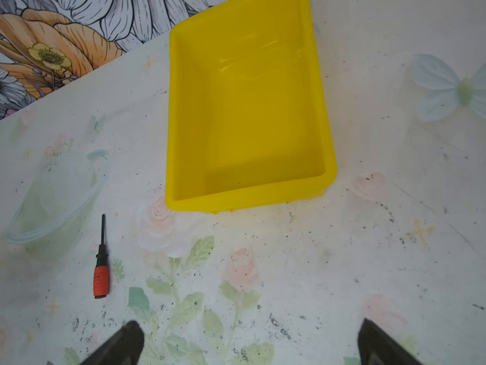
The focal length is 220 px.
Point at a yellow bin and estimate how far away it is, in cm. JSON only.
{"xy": [251, 145], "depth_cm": 30.0}
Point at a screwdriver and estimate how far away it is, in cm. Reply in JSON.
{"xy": [100, 272], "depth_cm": 32.5}
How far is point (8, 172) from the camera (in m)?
0.480
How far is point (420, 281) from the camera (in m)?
0.217
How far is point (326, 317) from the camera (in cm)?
23.6
